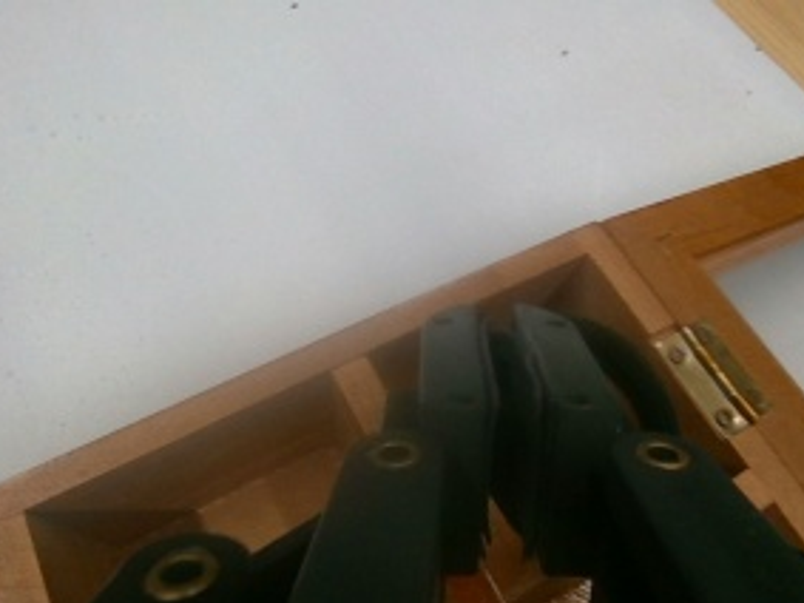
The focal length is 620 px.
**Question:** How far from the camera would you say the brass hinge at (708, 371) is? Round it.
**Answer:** 13 centimeters

